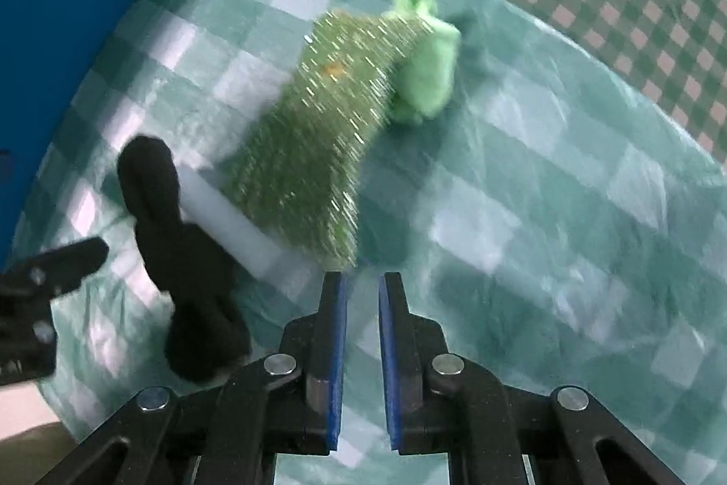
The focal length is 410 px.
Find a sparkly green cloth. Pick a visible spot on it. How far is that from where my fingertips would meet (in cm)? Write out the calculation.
Where the fingertips would meet: at (362, 296), depth ≈ 12.9 cm
Sparkly green cloth: at (296, 174), depth ≈ 17.3 cm
Ahead = object depth − fingertip depth = 17.3 − 12.9 = 4.4 cm
Right of the fingertips ≈ -2.8 cm
Down from the fingertips ≈ -4.0 cm
Distance = √(ahead² + right² + down²) = √(4.4² + (-2.8)² + (-4.0)²) = 6.6 cm
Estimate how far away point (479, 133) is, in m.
0.18
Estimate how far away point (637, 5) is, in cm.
48.9
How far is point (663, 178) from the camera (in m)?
0.16
